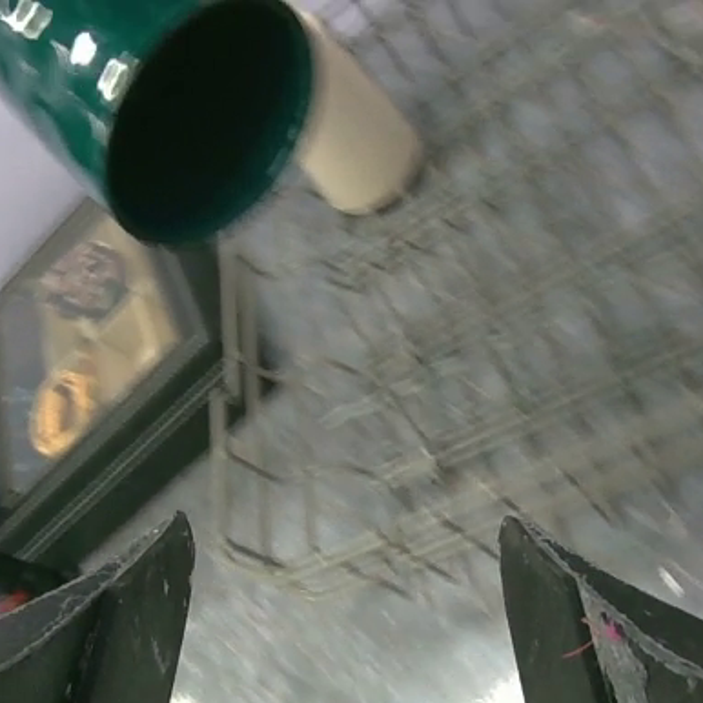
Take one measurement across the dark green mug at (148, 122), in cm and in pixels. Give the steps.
Real size ≈ 9.4 cm
Endpoints: (26, 122), (305, 122)
Apparent size = 305 − 26 = 279 px
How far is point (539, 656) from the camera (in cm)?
11.9
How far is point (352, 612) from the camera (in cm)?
43.1
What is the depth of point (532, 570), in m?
0.124
